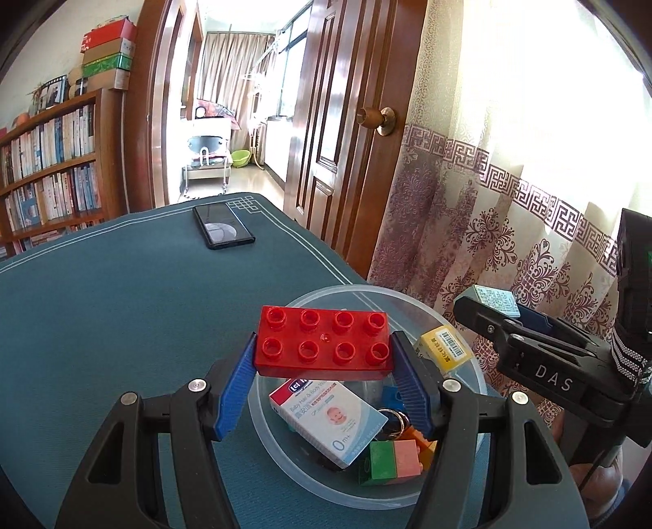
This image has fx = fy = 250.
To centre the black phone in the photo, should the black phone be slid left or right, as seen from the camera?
Right.
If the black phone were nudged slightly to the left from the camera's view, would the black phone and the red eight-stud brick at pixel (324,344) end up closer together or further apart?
Further apart.
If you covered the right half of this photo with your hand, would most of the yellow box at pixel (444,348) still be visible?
No.
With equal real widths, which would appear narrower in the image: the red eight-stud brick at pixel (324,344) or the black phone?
The black phone.
